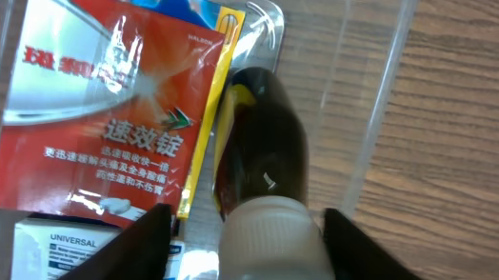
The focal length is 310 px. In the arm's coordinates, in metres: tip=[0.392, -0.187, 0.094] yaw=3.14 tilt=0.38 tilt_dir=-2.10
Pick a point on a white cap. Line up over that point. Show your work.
White cap: pixel (270, 243)
Where the gripper would land: (242, 221)
Error right in the picture ≈ 0.002 m
Error up in the picture ≈ 0.006 m (measured parallel to the ground, though from here the point appears below the landing spot)
Picture right, in the arm's axes = (cos(yaw), sin(yaw)) = (cos(3.14), sin(3.14)) = (-1.000, 0.002)
Picture up, in the arm's axes = (-sin(yaw), cos(yaw)) = (-0.002, -1.000)
Move = error right × picture right + error up × picture up = 0.002 × (-1.000, 0.002) + 0.006 × (-0.002, -1.000) = (-0.002, -0.006) m
Goal = tip + move = (0.392, -0.187) + (-0.002, -0.006) = (0.390, -0.193) m
Length of the move = √((-0.002)² + (-0.006)²) = 0.006 m
Lined up to begin with (within 0.02 m)? 0.006 < 0.02, so yes
